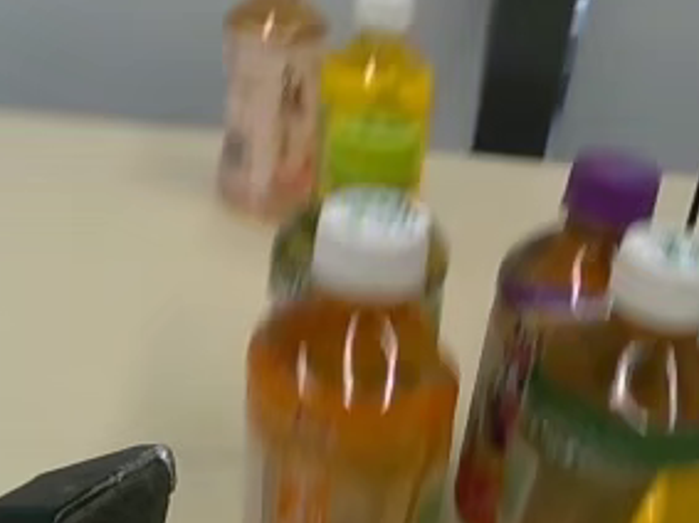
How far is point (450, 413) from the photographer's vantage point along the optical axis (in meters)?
0.276

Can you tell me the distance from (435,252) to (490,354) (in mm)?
81

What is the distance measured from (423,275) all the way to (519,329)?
0.075 metres

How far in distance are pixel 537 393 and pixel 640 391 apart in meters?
0.032

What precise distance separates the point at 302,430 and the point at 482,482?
0.402 ft

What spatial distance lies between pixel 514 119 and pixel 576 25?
8.9 cm

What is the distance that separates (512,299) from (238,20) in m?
0.309

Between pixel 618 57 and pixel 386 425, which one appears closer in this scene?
pixel 386 425

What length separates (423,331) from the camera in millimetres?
269

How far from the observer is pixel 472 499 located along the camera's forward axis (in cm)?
36.6

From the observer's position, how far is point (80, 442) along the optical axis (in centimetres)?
40.3

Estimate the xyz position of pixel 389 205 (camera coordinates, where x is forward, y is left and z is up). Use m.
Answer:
(0.272, -0.011, 0.015)

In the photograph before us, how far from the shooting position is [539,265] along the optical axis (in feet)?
1.074

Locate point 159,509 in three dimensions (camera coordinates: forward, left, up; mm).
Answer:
(98, 19, -25)

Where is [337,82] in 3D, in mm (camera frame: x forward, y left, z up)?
(511, 5, 90)

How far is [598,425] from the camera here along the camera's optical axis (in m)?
0.263

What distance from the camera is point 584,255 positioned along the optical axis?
0.320 metres

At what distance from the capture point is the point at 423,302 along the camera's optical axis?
271 millimetres

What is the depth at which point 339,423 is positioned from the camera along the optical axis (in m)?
0.258
